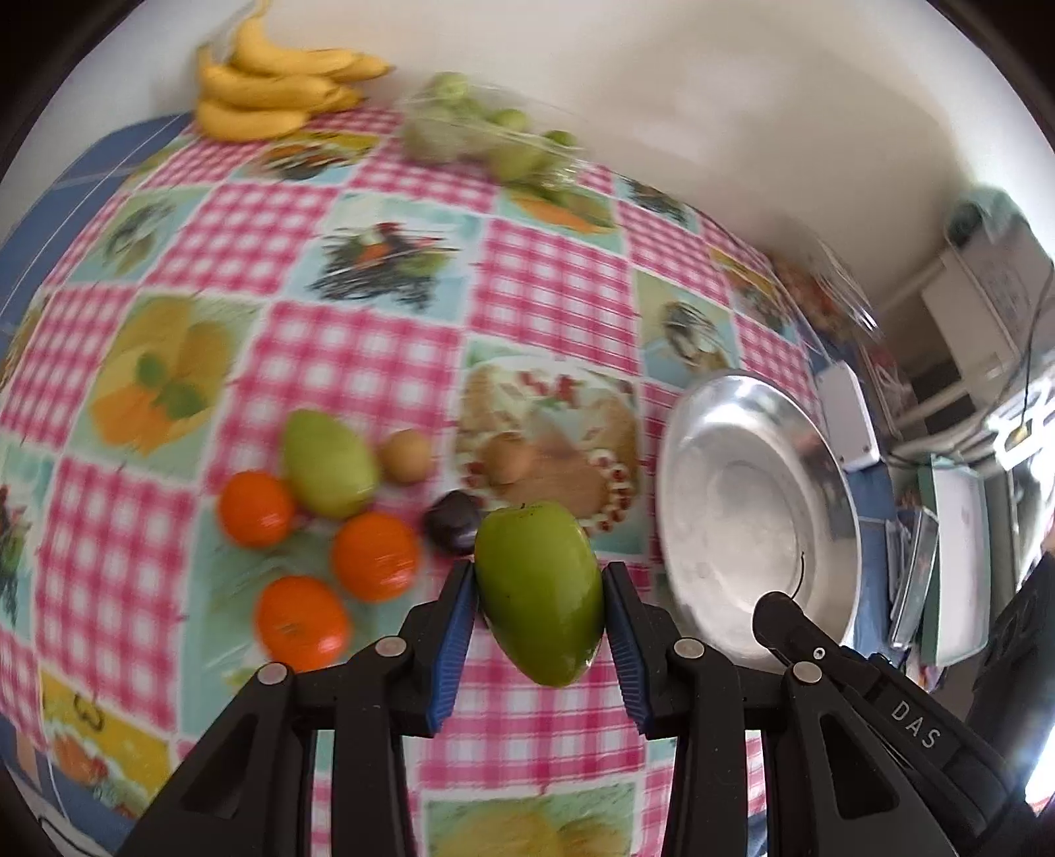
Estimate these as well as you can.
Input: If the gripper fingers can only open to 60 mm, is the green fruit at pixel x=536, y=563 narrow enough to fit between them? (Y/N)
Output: Y
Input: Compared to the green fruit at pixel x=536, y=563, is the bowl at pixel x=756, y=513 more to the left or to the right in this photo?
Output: right
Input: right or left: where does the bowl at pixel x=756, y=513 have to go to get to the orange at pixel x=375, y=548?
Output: left
